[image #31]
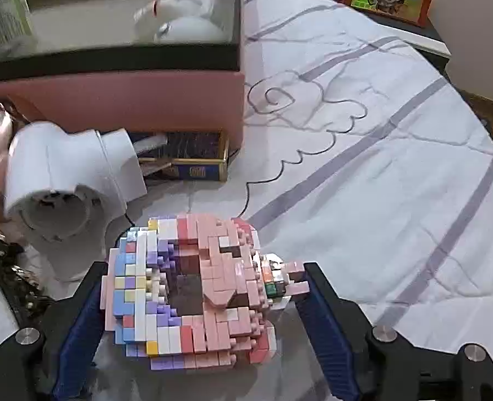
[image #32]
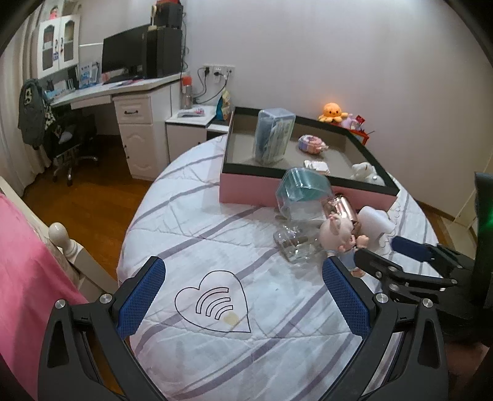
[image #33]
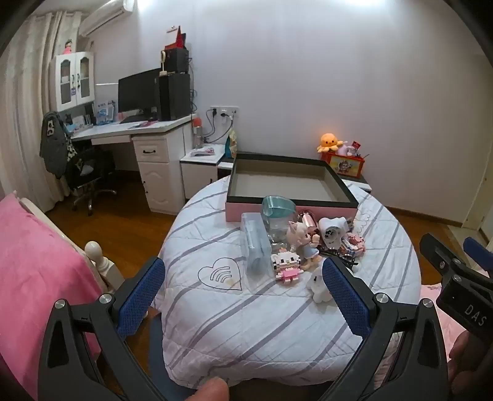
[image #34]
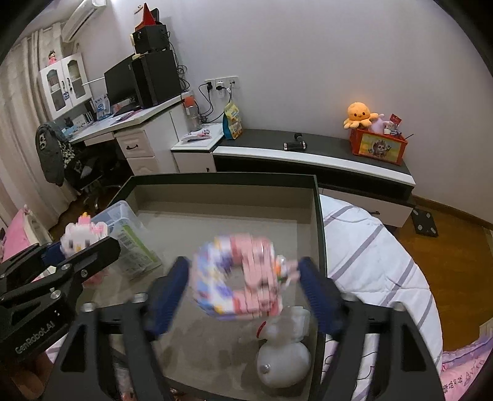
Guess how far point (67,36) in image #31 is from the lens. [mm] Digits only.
233

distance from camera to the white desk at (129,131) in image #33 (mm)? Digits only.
1126

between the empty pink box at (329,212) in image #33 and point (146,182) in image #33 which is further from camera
point (146,182) in image #33

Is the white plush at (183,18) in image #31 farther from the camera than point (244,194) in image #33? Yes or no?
No

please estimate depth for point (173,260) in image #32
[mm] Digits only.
174

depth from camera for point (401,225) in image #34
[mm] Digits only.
871

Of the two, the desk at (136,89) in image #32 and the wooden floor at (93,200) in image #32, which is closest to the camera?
desk

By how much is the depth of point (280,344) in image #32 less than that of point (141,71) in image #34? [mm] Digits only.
663

